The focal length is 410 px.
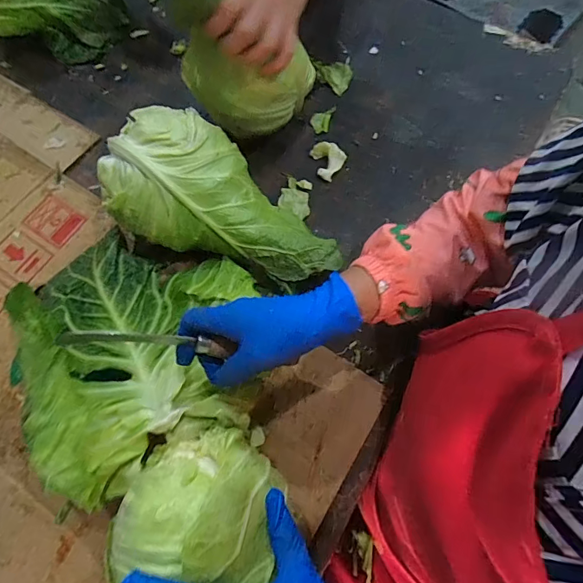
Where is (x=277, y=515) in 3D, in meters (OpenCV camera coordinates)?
(-0.010, 0.171, 0.344)

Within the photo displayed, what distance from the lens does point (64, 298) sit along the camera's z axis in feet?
1.55

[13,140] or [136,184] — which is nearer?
[136,184]

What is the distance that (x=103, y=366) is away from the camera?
0.44 m

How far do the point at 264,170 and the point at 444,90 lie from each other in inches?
11.90

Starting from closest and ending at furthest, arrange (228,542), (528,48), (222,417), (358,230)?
(228,542), (222,417), (358,230), (528,48)

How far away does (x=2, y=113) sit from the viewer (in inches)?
22.41

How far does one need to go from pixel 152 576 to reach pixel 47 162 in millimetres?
501

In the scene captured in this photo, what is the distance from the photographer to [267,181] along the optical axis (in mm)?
541

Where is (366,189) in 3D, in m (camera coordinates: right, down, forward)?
(0.103, -0.143, 0.550)

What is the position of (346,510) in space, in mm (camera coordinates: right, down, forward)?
(56, 218, 448)

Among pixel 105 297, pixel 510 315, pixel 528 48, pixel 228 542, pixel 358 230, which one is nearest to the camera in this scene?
pixel 510 315

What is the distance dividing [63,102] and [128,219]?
0.30m

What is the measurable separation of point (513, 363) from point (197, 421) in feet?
0.88

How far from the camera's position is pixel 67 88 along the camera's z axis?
589mm

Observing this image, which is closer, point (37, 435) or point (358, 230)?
point (37, 435)

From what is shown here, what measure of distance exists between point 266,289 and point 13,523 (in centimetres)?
33.9

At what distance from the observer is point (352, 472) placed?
452 mm

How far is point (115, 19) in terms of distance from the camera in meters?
0.59

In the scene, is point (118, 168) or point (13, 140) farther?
point (13, 140)

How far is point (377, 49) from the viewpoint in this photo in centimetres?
60.6

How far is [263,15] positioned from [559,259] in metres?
0.35

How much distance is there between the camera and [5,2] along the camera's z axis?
548 millimetres
